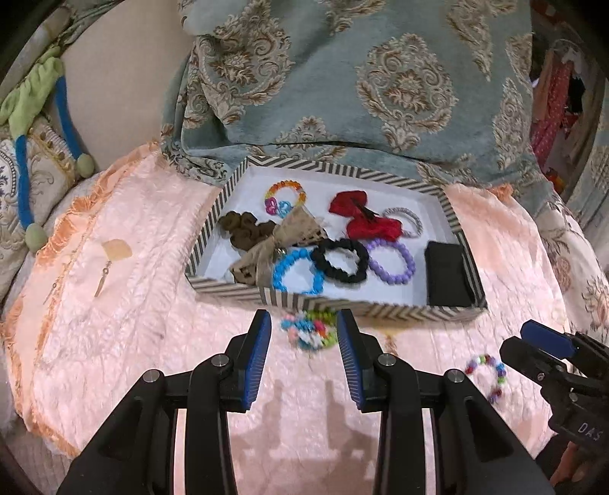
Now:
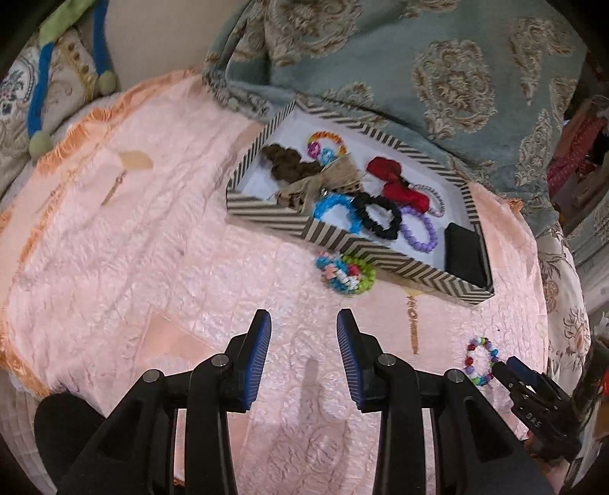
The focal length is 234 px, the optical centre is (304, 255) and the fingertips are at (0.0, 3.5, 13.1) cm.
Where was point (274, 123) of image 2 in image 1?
[228, 187]
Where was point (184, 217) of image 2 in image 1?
[159, 303]
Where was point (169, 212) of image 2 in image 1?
[146, 300]
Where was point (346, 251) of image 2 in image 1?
[309, 309]
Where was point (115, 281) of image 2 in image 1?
[114, 365]
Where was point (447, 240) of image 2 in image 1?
[427, 262]
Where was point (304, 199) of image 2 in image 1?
[254, 270]
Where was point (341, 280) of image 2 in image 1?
[304, 340]
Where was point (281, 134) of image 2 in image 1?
[240, 197]
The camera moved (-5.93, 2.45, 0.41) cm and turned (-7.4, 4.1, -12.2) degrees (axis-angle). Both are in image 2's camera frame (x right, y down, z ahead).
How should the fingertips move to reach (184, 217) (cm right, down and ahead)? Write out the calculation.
Same point in image 1: (159, 303)
Lens distortion: too large to triangulate
Depth by eye: about 19.0 cm
Right of the camera: about -10.9 cm
Down from the camera: about -3.4 cm
Offset = (right, down, depth) - fingertips = (-10.9, -3.4, 19.0) - (0.0, 3.5, 13.1) = (-10.9, -6.9, 5.9) cm
Between the fingers? no
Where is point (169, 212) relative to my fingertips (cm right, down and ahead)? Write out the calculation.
Same point in image 1: (146, 300)
Lens distortion: too large to triangulate
Depth by eye: about 18.7 cm
Right of the camera: about -12.5 cm
Down from the camera: about -4.0 cm
Offset = (right, down, depth) - fingertips = (-12.5, -4.0, 18.7) - (0.0, 3.5, 13.1) = (-12.5, -7.5, 5.6) cm
Between the fingers? no
